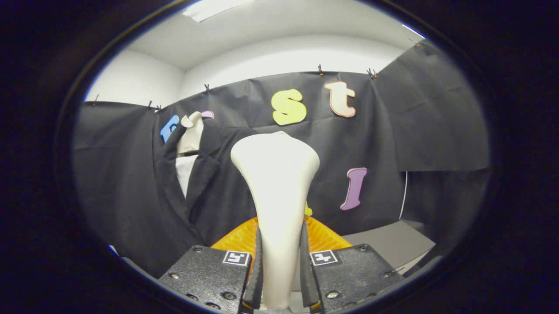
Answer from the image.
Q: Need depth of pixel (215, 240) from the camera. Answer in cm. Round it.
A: 27
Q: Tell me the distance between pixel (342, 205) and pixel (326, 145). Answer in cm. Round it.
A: 42
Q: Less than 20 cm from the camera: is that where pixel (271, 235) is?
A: Yes
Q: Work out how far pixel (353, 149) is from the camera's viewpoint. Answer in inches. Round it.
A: 29
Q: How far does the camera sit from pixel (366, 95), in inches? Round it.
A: 28
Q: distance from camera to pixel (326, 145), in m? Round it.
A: 0.73
